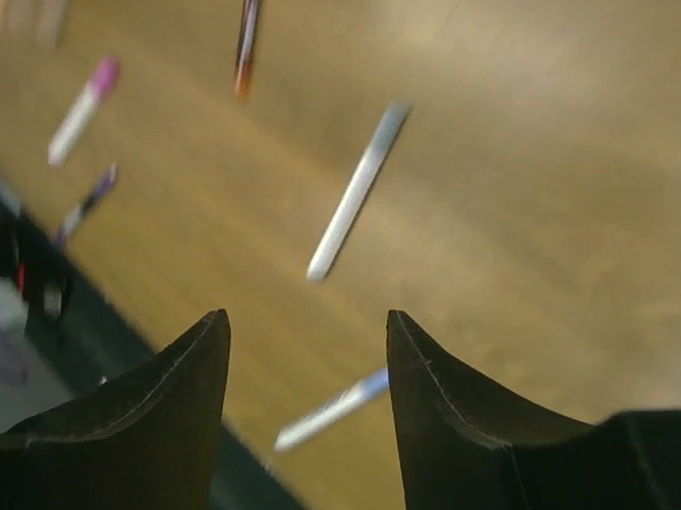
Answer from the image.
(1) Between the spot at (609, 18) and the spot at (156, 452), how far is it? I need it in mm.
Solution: About 282 millimeters.
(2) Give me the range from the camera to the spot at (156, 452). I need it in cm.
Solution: About 8.4 centimeters.
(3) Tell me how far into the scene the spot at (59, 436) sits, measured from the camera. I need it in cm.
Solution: About 6.6 centimeters.
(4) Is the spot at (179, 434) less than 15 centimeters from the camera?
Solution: Yes.
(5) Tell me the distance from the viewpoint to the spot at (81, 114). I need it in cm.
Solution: About 48.0 centimeters.
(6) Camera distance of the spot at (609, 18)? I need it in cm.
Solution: About 26.0 centimeters.
